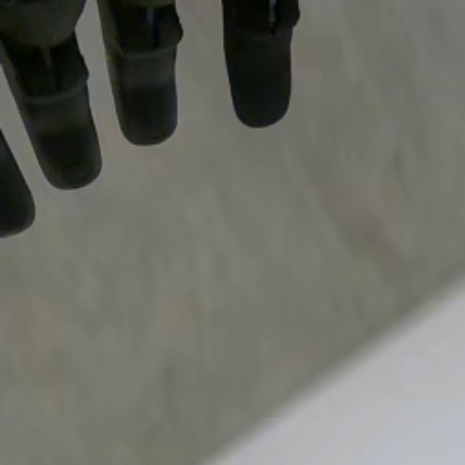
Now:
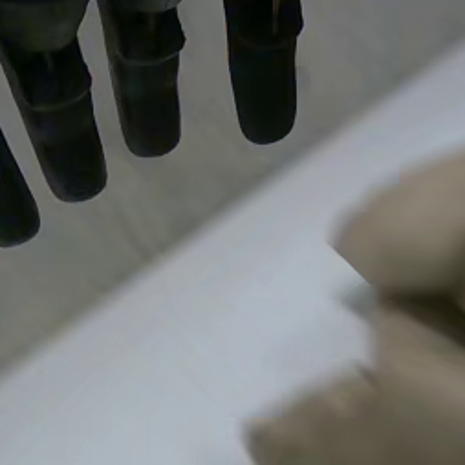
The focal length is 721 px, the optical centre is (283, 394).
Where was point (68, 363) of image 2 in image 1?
[315, 393]
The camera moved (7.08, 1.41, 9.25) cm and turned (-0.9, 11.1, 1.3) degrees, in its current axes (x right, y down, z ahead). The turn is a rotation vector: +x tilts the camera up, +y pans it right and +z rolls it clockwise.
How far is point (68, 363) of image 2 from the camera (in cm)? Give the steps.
Same point in image 1: (315, 393)
Lens distortion: small
With the camera's turn undone = (315, 393) rotated by (0.9, -11.1, -1.3) degrees = (174, 382)
Disparity in x = 174 - 68 = 106 px
Pixels from centre = 174 - 283 = -109 px
Depth = (focal length · move right - pixels from centre · move ahead) / disparity = (721 · 7.08 - (-109) · 9.25) / 106 = (5104.68 - (-1008.25)) / 106 = 6112.93 / 106 = 57.7 cm
